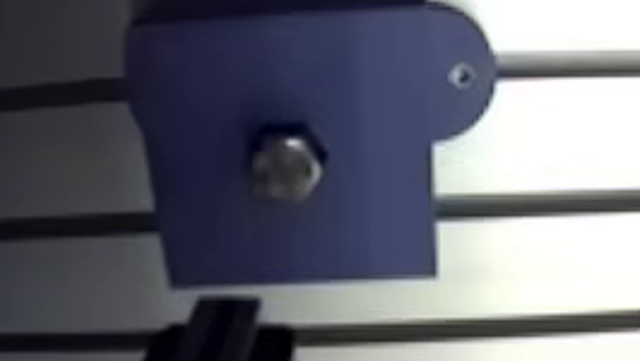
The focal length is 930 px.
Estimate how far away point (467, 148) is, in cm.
30.7
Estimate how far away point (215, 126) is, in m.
0.23
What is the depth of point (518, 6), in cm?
28.3
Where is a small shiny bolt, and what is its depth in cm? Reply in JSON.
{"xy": [285, 160], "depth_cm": 22.7}
